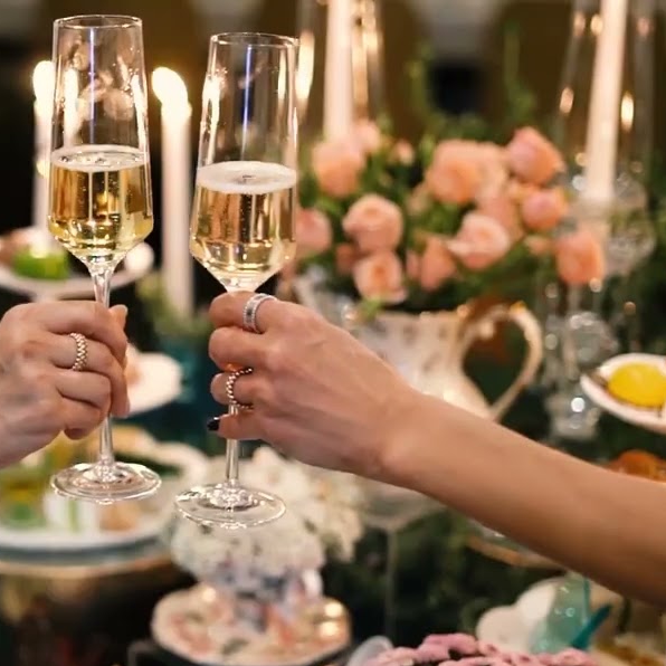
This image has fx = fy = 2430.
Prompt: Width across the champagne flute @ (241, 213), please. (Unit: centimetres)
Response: Somewhere near 5.3 centimetres.

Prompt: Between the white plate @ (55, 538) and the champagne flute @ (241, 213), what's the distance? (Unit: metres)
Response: It's about 0.416 metres.

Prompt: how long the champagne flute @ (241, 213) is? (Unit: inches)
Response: It comes to about 10.8 inches.

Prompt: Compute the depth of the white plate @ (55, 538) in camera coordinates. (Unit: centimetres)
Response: Close to 170.0 centimetres.

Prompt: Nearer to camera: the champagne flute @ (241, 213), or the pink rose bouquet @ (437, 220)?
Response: I'd say the champagne flute.

